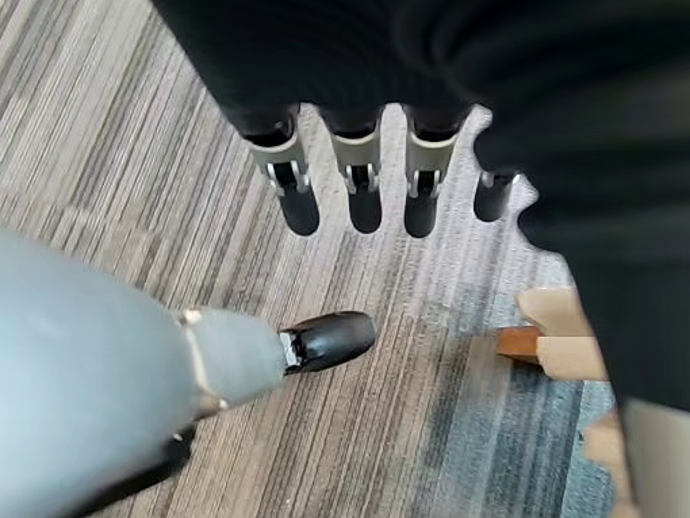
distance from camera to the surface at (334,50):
7.5 cm
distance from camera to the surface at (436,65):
6.5 cm
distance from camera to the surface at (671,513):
6.4 cm
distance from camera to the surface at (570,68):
4.8 cm
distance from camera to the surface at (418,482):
50.4 cm
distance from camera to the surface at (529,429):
53.6 cm
